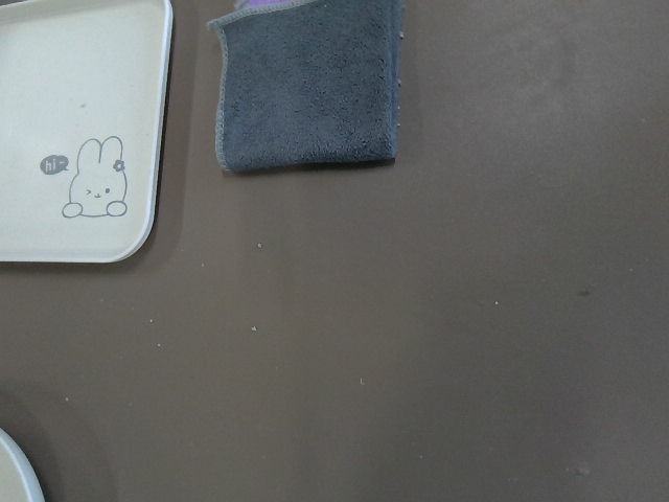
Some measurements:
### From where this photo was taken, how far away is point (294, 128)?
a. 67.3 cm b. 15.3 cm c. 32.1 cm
c

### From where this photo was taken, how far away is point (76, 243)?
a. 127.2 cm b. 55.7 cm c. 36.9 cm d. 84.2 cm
c

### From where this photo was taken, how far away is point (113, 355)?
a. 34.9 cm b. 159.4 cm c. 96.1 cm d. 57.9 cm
a

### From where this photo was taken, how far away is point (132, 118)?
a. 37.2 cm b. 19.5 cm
a

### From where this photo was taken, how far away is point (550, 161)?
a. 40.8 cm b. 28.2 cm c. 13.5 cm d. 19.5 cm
b

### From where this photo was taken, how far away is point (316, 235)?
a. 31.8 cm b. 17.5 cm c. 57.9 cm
a

